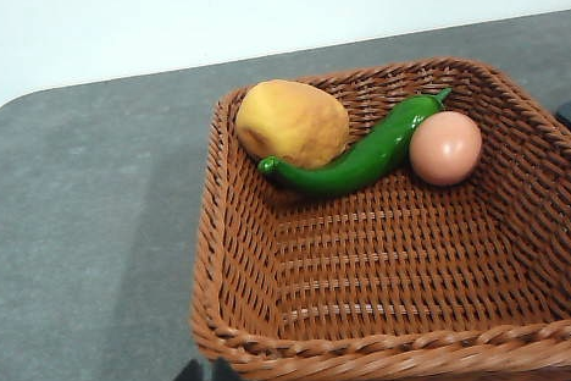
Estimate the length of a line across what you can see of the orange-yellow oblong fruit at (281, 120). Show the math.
Physical size: about 7.8 cm
Opposite edges: (238, 111), (349, 135)
Size in pixels = sqrt((349 - 238)^2 + (135 - 111)^2) = 114 px
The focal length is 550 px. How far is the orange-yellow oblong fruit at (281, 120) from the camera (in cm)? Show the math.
Distance = focal length * physical size / size in pixels = 550 * 7.8 / 114 = 37.6 cm
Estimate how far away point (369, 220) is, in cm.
34.9
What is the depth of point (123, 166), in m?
0.50
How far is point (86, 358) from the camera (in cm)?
30.0
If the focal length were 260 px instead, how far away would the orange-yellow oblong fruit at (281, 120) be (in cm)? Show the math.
Distance = focal length * physical size / size in pixels = 260 * 7.8 / 114 = 17.8 cm
